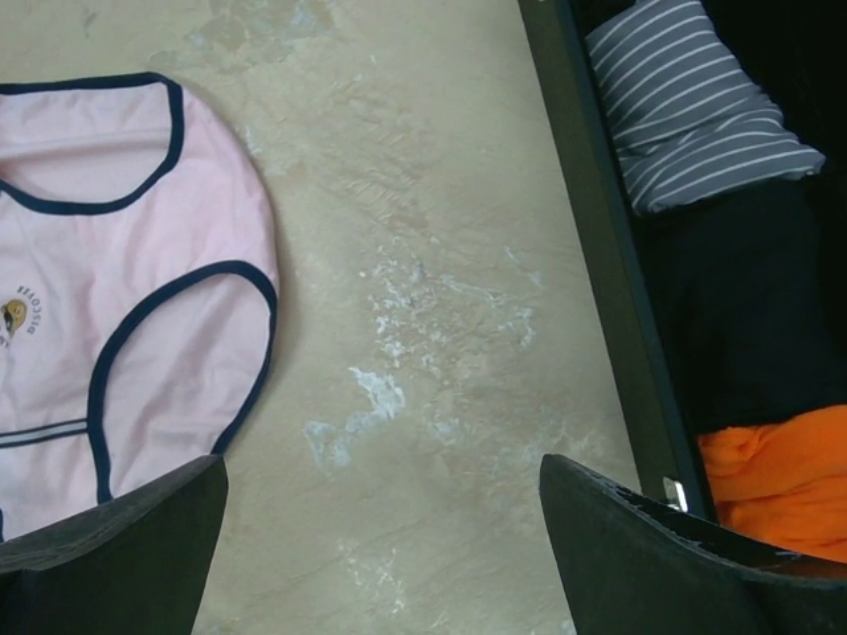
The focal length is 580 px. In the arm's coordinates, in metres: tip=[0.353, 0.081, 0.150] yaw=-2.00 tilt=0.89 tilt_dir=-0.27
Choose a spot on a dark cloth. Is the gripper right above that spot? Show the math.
Dark cloth: at (731, 258)
Where the gripper would land: (438, 437)
Gap right in the image ~ 0.119 m
Gap up in the image ~ 0.069 m
Image right, in the arm's axes = (cos(yaw), sin(yaw)) = (cos(-2.00), sin(-2.00)) = (-0.416, -0.909)
Image up, in the arm's axes = (-sin(yaw), cos(yaw)) = (0.909, -0.416)
Move = gap right * image right + gap up * image up = 0.119 * (-0.416, -0.909) + 0.069 * (0.909, -0.416) = (0.013, -0.137) m
Target = tip + move = (0.353, 0.081) + (0.013, -0.137) = (0.366, -0.056) m
Length of the move = sqrt(0.013**2 + (-0.137)**2) = 0.138 m
Lined up (within 0.02 m)? 0.138 >= 0.02, so no
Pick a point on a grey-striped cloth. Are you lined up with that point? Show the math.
Grey-striped cloth: at (703, 142)
Where the gripper would land: (438, 437)
Gap right in the image ~ 0.112 m
Gap up in the image ~ 0.114 m
Image right, in the arm's axes = (cos(yaw), sin(yaw)) = (cos(-2.00), sin(-2.00)) = (-0.416, -0.909)
Image up, in the arm's axes = (-sin(yaw), cos(yaw)) = (0.909, -0.416)
Move = gap right * image right + gap up * image up = 0.112 * (-0.416, -0.909) + 0.114 * (0.909, -0.416) = (0.057, -0.149) m
Target = tip + move = (0.353, 0.081) + (0.057, -0.149) = (0.410, -0.068) m
Length of the move = sqrt(0.057**2 + (-0.149)**2) = 0.160 m
Lined up (within 0.02 m)? 0.160 >= 0.02, so no
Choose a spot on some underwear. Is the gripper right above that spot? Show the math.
Underwear: at (76, 201)
Where the gripper would land: (438, 437)
Gap right in the image ~ -0.212 m
Gap up in the image ~ 0.137 m
Image right, in the arm's axes = (cos(yaw), sin(yaw)) = (cos(-2.00), sin(-2.00)) = (-0.416, -0.909)
Image up, in the arm's axes = (-sin(yaw), cos(yaw)) = (0.909, -0.416)
Move = gap right * image right + gap up * image up = -0.212 * (-0.416, -0.909) + 0.137 * (0.909, -0.416) = (0.213, 0.136) m
Target = tip + move = (0.353, 0.081) + (0.213, 0.136) = (0.566, 0.217) m
Length of the move = sqrt(0.213**2 + 0.136**2) = 0.253 m
Lined up (within 0.02 m)? 0.253 >= 0.02, so no
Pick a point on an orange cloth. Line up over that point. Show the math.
Orange cloth: at (813, 488)
Where the gripper would land: (438, 437)
Gap right in the image ~ 0.139 m
Gap up in the image ~ -0.016 m
Image right, in the arm's axes = (cos(yaw), sin(yaw)) = (cos(-2.00), sin(-2.00)) = (-0.416, -0.909)
Image up, in the arm's axes = (-sin(yaw), cos(yaw)) = (0.909, -0.416)
Move = gap right * image right + gap up * image up = 0.139 * (-0.416, -0.909) + (-0.016) * (0.909, -0.416) = (-0.072, -0.120) m
Target = tip + move = (0.353, 0.081) + (-0.072, -0.120) = (0.281, -0.039) m
Length of the move = sqrt((-0.072)**2 + (-0.120)**2) = 0.140 m
Lined up before the move (within 0.02 m)? 0.140 >= 0.02, so no
